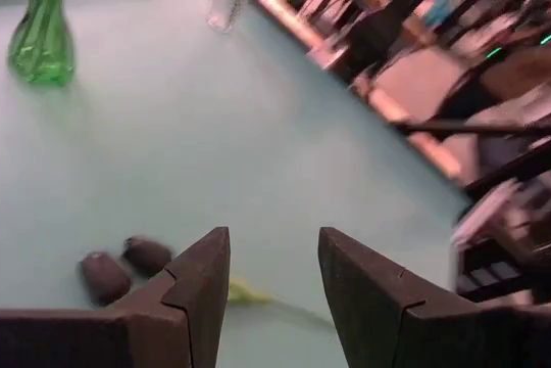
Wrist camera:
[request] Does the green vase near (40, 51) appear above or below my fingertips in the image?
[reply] above
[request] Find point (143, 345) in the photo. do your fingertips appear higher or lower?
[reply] higher
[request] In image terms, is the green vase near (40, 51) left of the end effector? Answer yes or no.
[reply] yes
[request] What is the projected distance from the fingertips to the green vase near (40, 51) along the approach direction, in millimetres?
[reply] 265
